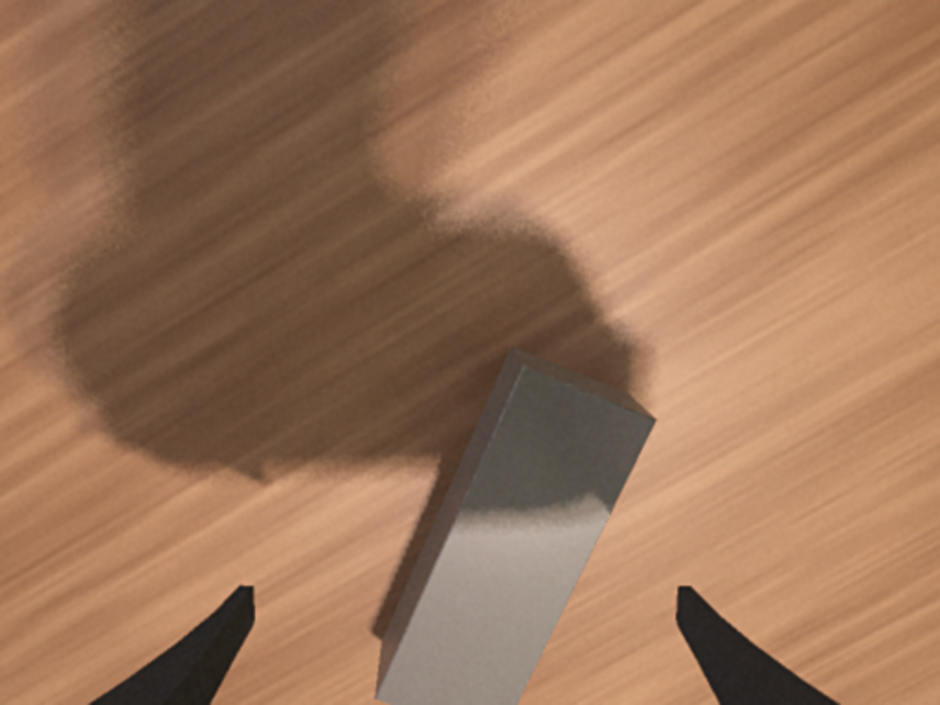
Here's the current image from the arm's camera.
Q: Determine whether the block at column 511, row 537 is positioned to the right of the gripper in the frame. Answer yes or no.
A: yes
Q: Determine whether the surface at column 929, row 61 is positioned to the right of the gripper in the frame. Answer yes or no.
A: yes
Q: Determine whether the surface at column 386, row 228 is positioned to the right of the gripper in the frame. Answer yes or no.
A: no
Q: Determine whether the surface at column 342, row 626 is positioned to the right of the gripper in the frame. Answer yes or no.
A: no
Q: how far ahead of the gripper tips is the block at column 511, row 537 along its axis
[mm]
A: 31 millimeters
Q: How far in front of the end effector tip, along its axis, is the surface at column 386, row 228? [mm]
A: 51 millimeters
